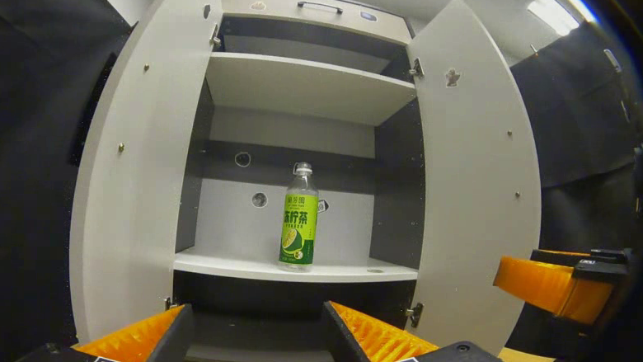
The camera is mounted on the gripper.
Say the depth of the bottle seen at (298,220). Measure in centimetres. Somewhere near 43.1 centimetres.
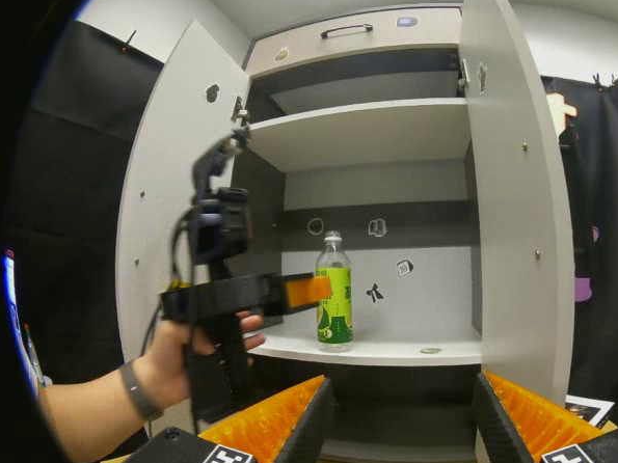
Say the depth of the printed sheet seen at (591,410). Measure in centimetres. Somewhere near 30.6 centimetres.
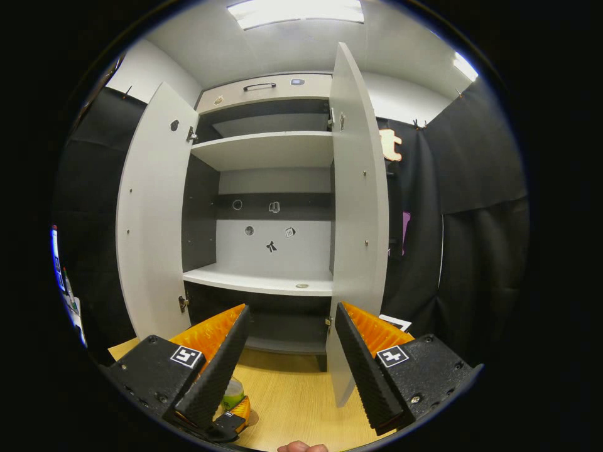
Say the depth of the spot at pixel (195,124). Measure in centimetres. Somewhere near 47.8 centimetres.
